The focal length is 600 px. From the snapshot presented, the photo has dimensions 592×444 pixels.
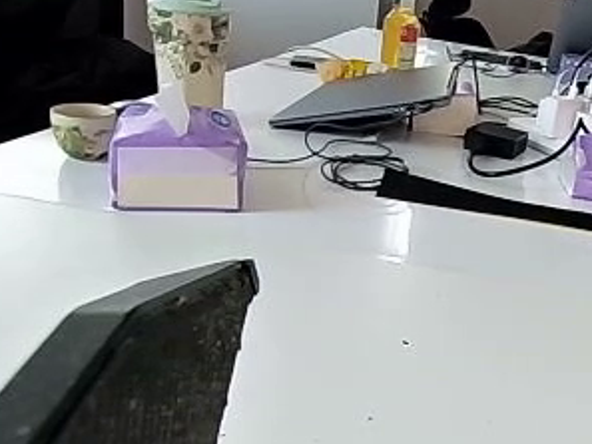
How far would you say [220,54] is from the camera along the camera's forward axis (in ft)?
2.426

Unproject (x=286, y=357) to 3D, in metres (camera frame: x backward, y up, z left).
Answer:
(-0.352, -0.077, 0.005)

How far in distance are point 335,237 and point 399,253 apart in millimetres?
56

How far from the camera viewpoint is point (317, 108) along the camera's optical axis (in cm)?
80.7

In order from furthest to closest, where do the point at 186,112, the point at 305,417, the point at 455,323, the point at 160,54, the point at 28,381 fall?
the point at 160,54 > the point at 186,112 > the point at 455,323 > the point at 305,417 > the point at 28,381

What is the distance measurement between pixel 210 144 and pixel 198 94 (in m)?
0.235

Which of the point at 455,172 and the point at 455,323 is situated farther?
the point at 455,172

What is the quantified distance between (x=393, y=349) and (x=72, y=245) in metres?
0.240

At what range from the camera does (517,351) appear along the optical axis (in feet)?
1.186

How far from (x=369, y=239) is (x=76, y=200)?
0.237m

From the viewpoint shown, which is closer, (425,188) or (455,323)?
(455,323)

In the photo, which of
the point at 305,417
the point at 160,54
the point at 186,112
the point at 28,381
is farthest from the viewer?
the point at 160,54

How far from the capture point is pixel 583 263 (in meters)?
0.486

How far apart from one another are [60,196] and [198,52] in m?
0.250

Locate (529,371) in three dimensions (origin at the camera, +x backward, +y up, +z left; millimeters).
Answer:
(-344, -91, -139)

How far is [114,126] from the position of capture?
623 mm

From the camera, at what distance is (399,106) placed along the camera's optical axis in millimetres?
738

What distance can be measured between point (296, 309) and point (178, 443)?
12.66 inches

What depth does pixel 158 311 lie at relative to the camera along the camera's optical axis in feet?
0.254

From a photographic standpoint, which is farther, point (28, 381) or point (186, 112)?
point (186, 112)

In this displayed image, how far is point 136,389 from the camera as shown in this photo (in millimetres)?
72

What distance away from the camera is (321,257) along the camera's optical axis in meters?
0.470

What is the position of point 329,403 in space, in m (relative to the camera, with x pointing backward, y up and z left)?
(-0.316, -0.094, -0.018)
